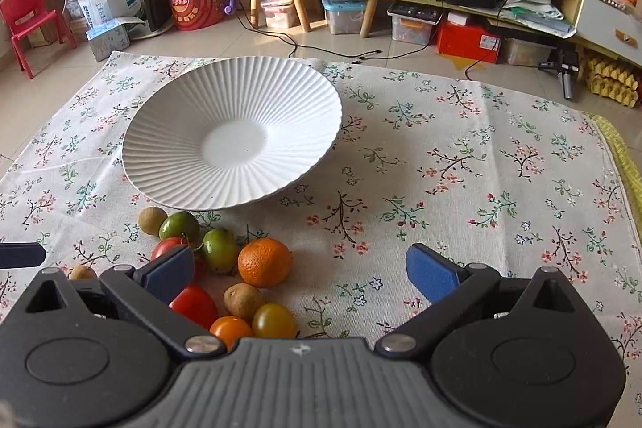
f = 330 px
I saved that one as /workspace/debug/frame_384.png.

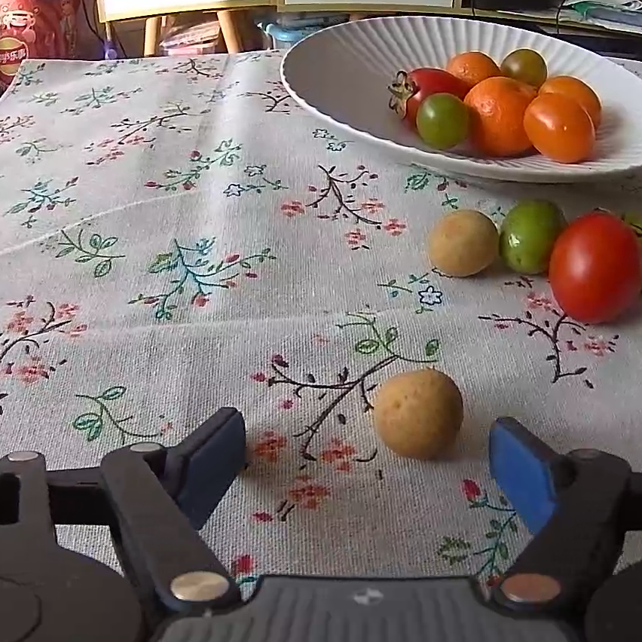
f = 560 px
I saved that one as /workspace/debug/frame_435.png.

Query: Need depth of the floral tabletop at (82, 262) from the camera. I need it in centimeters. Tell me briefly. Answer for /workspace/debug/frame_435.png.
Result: Maybe 21.6 cm.
